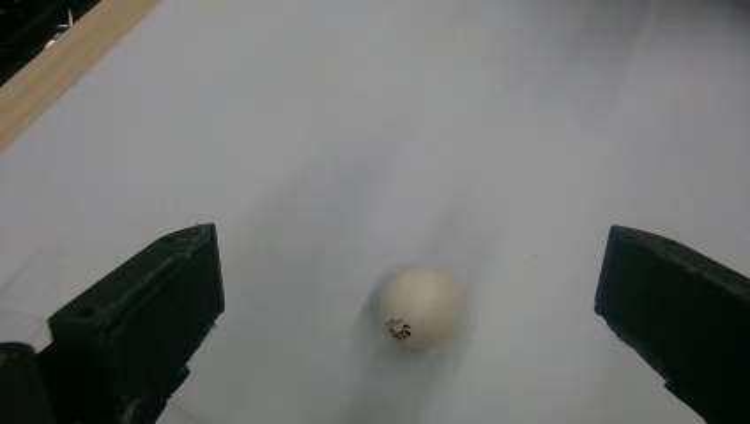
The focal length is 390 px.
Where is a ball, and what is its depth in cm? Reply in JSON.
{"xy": [421, 306], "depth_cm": 17.5}
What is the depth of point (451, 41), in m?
0.303
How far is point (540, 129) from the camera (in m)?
0.258
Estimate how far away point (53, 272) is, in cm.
24.0
